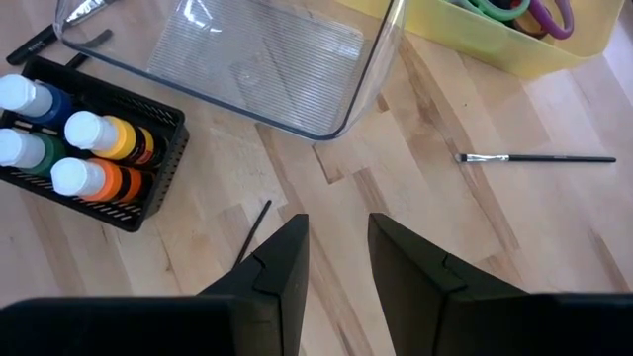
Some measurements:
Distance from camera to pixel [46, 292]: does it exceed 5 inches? yes
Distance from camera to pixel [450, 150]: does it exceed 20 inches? no
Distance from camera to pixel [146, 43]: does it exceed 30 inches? no
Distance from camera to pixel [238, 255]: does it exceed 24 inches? no
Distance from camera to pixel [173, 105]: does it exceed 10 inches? yes
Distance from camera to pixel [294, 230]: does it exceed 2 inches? yes
